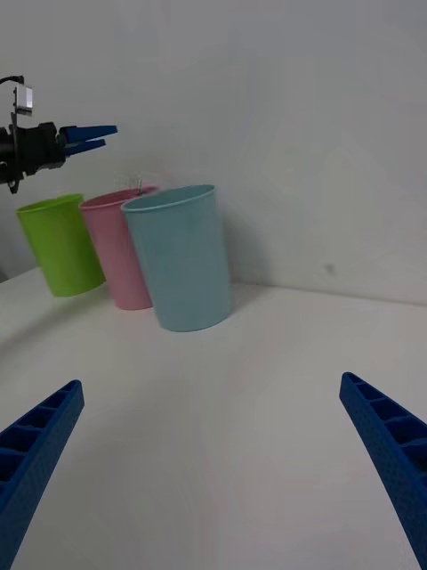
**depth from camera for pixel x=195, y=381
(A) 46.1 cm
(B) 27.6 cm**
(A)

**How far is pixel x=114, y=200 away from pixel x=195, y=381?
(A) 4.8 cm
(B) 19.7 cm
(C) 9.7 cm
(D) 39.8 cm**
(D)

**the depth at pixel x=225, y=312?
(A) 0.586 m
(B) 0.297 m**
(A)

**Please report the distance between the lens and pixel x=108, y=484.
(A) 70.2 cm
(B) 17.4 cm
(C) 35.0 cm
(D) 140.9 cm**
(C)

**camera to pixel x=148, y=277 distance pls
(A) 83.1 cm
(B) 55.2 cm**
(B)

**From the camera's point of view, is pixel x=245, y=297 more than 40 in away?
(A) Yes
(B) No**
(B)

